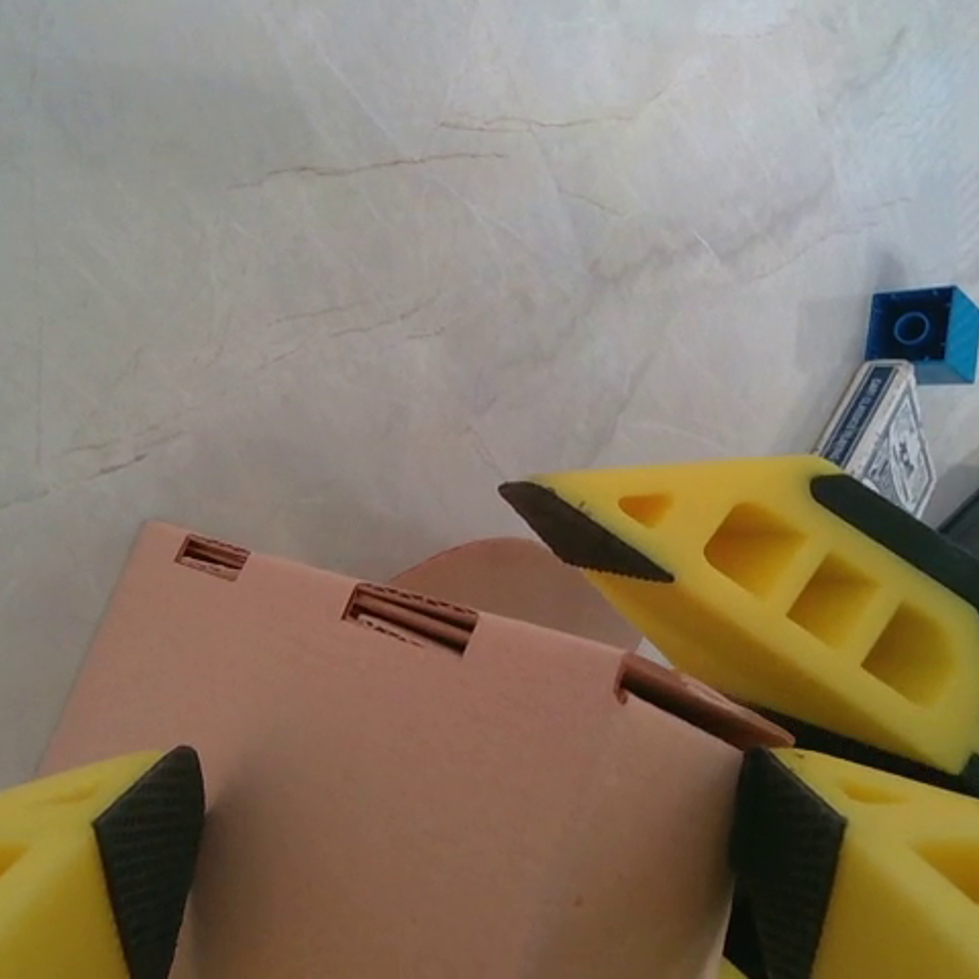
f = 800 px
Question: Looking at the image, is the box seen at (871, 437) to the left or to the right of the gripper's fingertips?
Answer: right

Question: How should the gripper move sideways to line up with the blue block seen at (931, 327): to the left or to the right?
Answer: right

